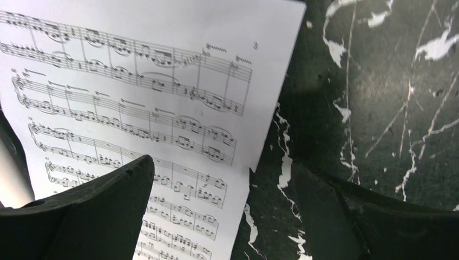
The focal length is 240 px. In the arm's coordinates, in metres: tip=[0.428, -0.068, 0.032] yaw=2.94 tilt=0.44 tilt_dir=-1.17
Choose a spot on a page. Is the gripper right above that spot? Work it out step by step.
Page: pixel (137, 78)
Going straight down, the gripper lands at: (225, 150)
Gap right in the picture ≈ -0.057 m
Gap up in the picture ≈ 0.045 m
Picture right, in the arm's axes = (cos(yaw), sin(yaw)) = (cos(2.94), sin(2.94)) = (-0.980, 0.200)
Picture up, in the arm's axes = (-sin(yaw), cos(yaw)) = (-0.200, -0.980)
Move = gap right × picture right + gap up × picture up = -0.057 × (-0.980, 0.200) + 0.045 × (-0.200, -0.980) = (0.047, -0.056) m
Goal = tip + move = (0.428, -0.068) + (0.047, -0.056) = (0.475, -0.124) m
Distance to move = √(0.047² + (-0.056)²) = 0.073 m
Lined up (within 0.02 m)? 0.073 ≥ 0.02, so no
